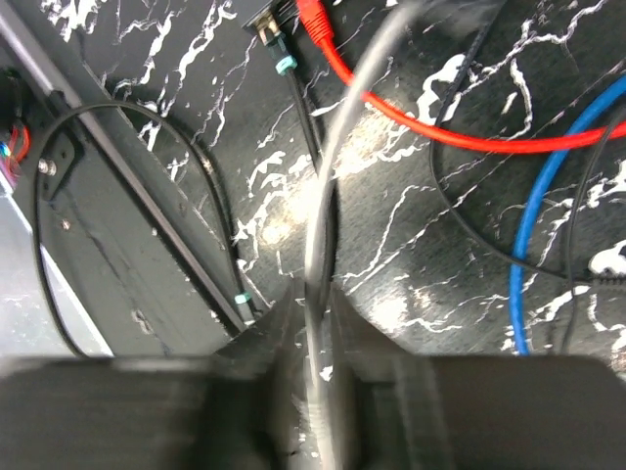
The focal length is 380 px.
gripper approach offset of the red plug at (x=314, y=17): 6.5 inches
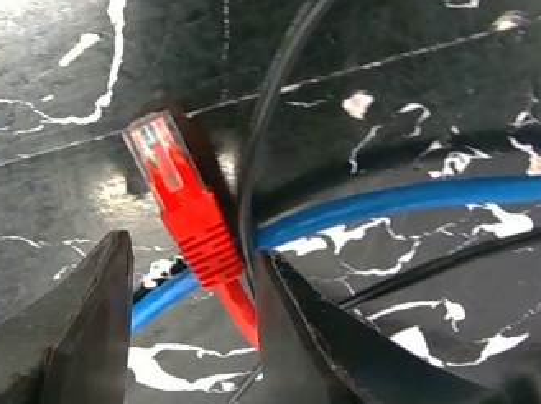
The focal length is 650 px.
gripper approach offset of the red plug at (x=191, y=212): 0.3 inches
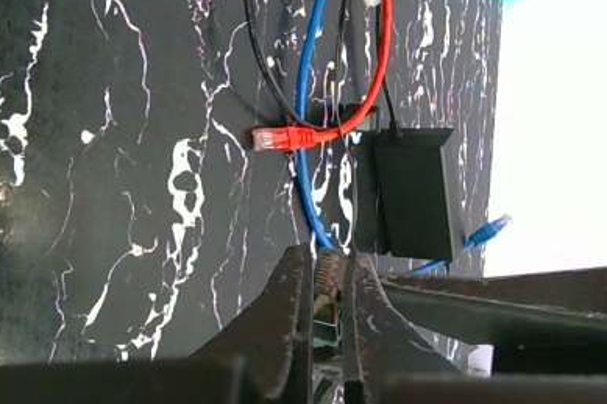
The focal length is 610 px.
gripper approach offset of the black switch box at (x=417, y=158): 9.4 inches
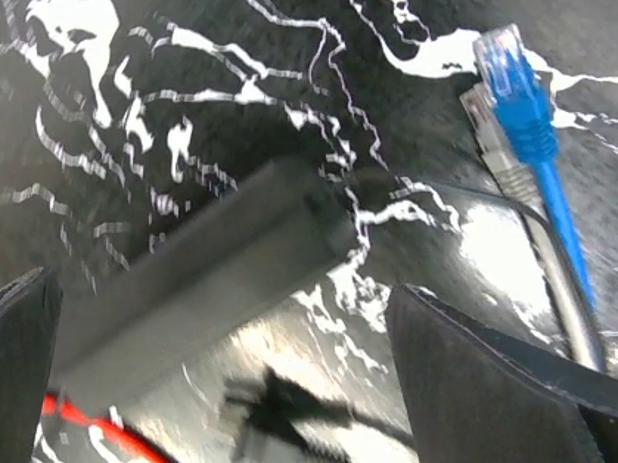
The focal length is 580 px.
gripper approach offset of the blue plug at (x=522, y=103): 2.7 inches
